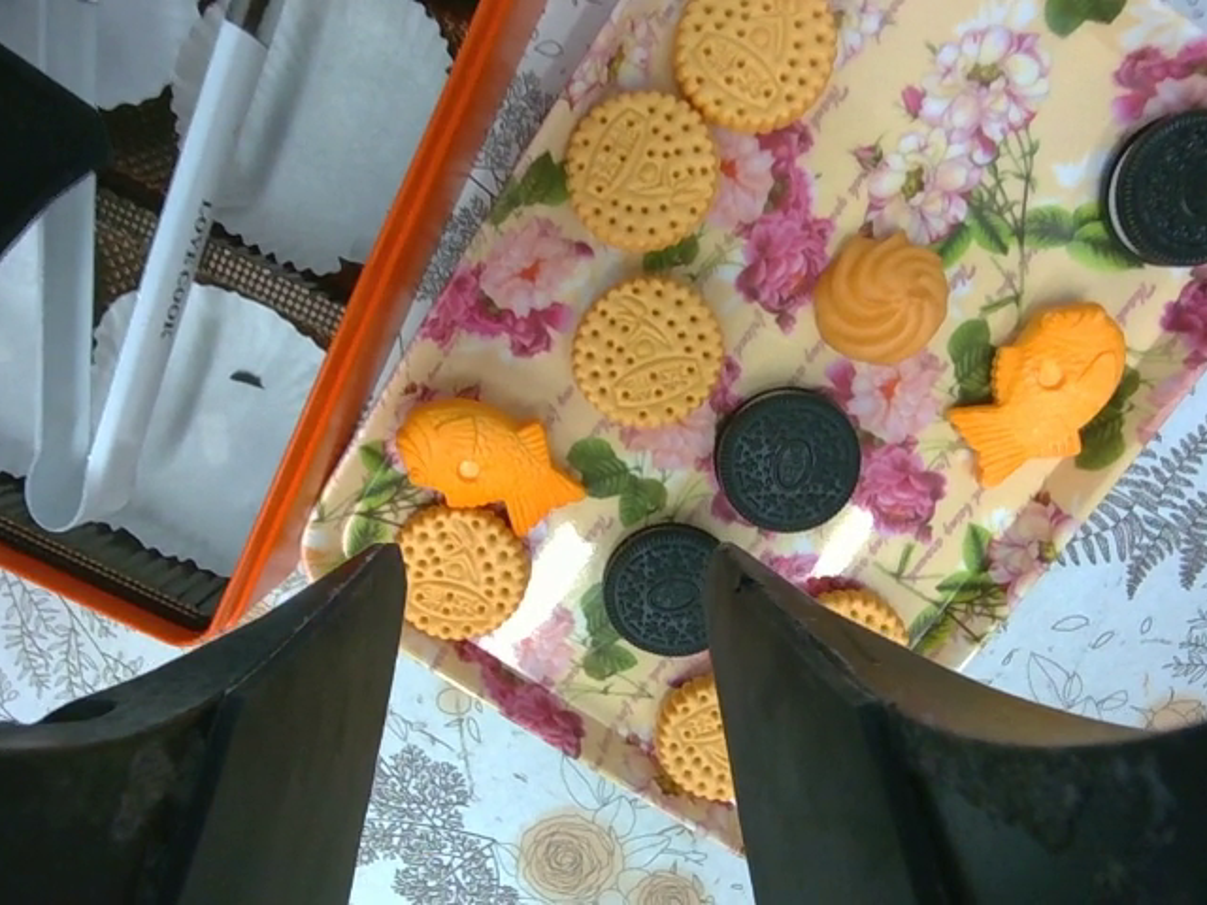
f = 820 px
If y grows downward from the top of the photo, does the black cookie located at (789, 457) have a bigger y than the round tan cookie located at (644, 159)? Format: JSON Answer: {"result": "yes"}
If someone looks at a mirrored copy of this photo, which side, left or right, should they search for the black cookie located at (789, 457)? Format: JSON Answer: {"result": "left"}
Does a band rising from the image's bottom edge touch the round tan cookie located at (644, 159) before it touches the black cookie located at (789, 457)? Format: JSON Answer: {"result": "no"}
